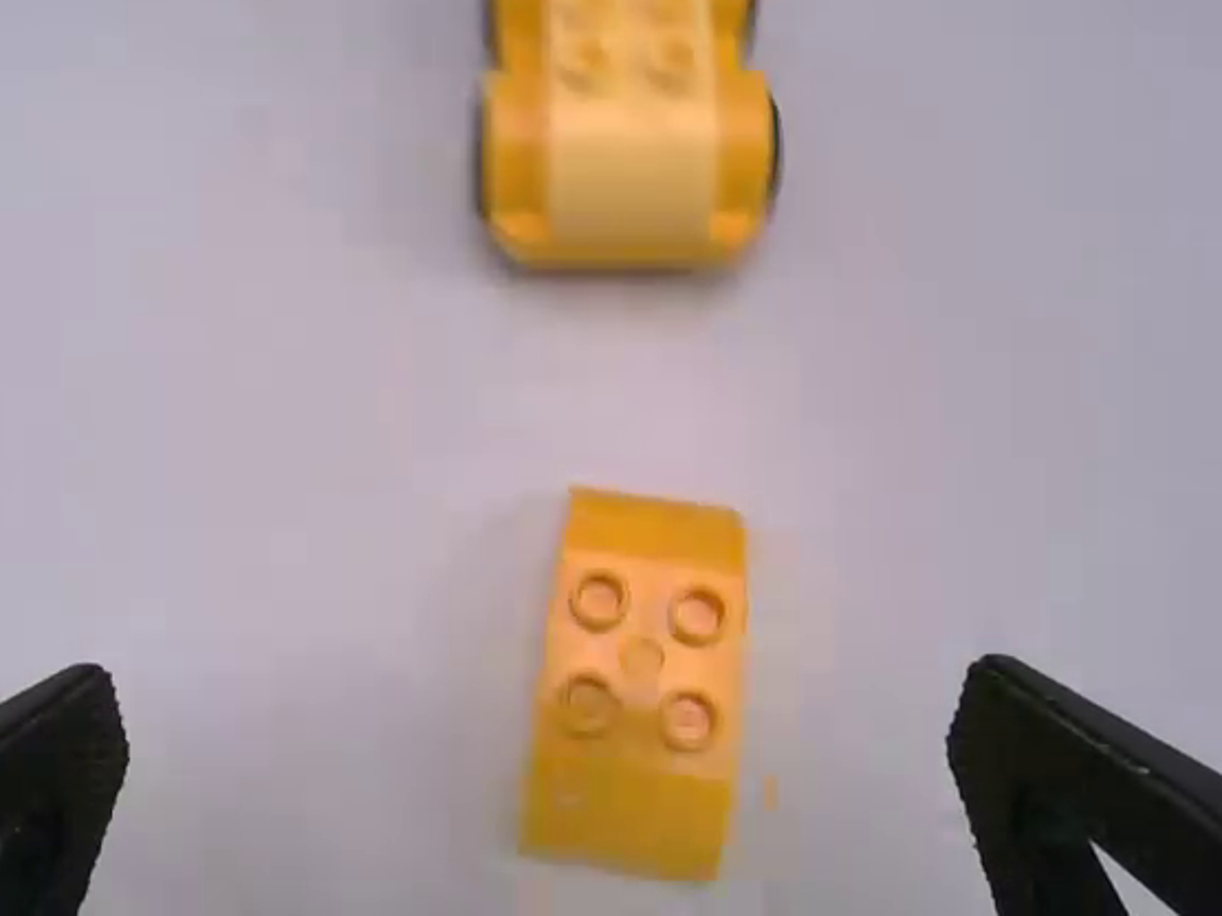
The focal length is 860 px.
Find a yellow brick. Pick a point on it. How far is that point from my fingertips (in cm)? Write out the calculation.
Where the fingertips would meet: at (540, 708), depth ≈ 9.5 cm
Yellow brick: at (635, 688), depth ≈ 13.1 cm
Forward = object depth - fingertip depth = 13.1 - 9.5 = 3.6 cm
Right of the fingertips ≈ 1.5 cm
Down from the fingertips ≈ 1.0 cm
Distance = √(forward² + right² + down²) = √(3.6² + 1.5² + 1.0²) = 4.0 cm
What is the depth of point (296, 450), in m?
0.171
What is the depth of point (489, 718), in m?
0.151
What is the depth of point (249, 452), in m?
0.171
